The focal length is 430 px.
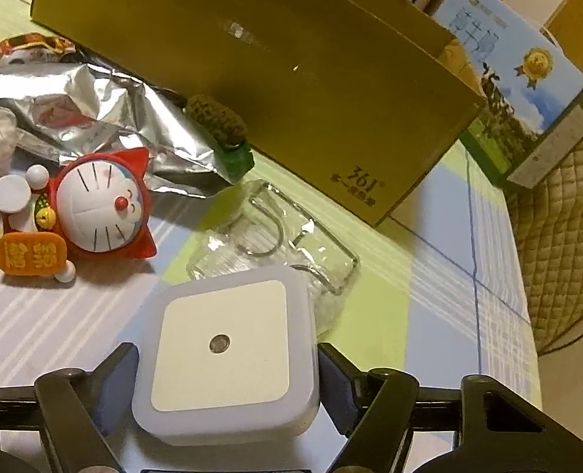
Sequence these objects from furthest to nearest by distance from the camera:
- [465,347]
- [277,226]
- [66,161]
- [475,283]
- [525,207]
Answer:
[525,207]
[475,283]
[465,347]
[277,226]
[66,161]

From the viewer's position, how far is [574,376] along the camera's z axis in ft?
2.47

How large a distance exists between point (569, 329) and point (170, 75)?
0.96 metres

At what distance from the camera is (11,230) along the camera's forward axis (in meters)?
0.16

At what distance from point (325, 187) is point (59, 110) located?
190 mm

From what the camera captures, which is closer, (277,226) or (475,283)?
(277,226)

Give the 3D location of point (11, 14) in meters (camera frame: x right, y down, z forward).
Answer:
(-0.229, -0.195, 0.279)

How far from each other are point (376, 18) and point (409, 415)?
224mm

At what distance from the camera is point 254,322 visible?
0.13 meters

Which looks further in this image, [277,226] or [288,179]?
[288,179]

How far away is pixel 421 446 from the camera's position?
21.4cm

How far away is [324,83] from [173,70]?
10.8 cm

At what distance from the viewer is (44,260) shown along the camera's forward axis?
6.22 inches

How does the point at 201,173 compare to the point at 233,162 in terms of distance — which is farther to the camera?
the point at 233,162

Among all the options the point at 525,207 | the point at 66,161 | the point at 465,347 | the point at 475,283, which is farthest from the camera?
the point at 525,207

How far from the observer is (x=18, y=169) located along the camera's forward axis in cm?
19.4

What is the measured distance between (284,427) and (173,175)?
144 millimetres

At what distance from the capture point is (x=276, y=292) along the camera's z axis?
0.14 meters

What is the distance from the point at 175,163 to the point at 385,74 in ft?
0.46

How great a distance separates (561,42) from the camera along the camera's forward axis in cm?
58.9

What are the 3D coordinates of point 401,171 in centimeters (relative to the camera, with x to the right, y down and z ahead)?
(7.6, -4.4, 29.1)

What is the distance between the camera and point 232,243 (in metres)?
0.23

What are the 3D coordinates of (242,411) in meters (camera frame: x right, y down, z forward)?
(-0.013, 0.048, 0.113)
